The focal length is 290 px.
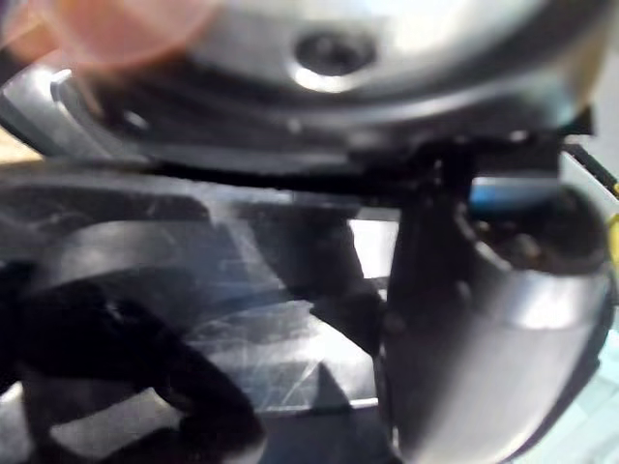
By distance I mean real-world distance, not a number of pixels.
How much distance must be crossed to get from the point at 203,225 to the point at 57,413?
0.184 ft

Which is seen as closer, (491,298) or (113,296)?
(491,298)

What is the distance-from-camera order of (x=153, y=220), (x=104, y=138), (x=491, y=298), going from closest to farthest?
(x=491, y=298), (x=153, y=220), (x=104, y=138)

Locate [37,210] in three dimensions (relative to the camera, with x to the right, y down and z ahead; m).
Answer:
(-0.056, -0.007, 0.056)

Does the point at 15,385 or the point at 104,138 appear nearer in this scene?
the point at 15,385

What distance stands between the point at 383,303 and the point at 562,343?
0.193 feet

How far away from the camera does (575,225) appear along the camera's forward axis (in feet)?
0.132

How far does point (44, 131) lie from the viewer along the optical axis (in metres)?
0.092

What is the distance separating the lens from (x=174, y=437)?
71 millimetres

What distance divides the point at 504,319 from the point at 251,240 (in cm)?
5.3

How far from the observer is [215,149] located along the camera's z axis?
5.5cm

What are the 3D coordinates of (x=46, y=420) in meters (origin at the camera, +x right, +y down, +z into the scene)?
(-0.063, 0.040, 0.065)

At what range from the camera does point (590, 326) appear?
37mm

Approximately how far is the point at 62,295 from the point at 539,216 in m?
0.092

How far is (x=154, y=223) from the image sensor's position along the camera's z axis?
63mm

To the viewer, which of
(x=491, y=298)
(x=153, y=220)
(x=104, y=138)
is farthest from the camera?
(x=104, y=138)

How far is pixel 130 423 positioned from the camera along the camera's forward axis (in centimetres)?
7.0

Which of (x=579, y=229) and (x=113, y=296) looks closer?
(x=579, y=229)

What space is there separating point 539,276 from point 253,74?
2.06 inches

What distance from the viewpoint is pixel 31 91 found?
7.4cm

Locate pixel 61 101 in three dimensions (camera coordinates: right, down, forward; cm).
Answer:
(-6.9, -3.9, 7.6)

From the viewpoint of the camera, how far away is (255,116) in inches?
2.01
